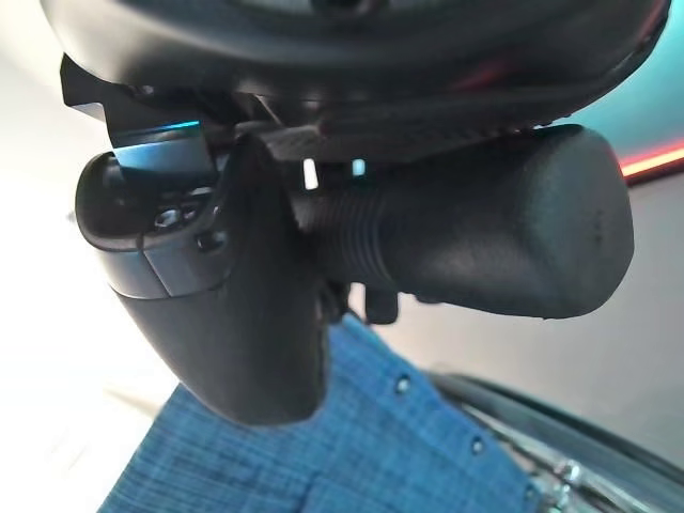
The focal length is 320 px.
Query: Determine whether the spot at (624, 243) or the spot at (148, 241) is closer to the camera.
[A] the spot at (624, 243)
[B] the spot at (148, 241)
Result: B
Query: Depth estimate for the spot at (390, 146), please.
[A] 7.6 cm
[B] 3.8 cm
[C] 15.1 cm
Result: A
Query: the depth at the spot at (589, 242)?
[A] 4.9 cm
[B] 3.2 cm
[C] 7.6 cm
[D] 2.1 cm
Result: C
Query: Range to the spot at (277, 359)?
[A] 5.0 cm
[B] 8.4 cm
Result: B
Query: Given the spot at (595, 215) and the spot at (182, 439), return the one closer to the camera.
[A] the spot at (182, 439)
[B] the spot at (595, 215)
Result: B
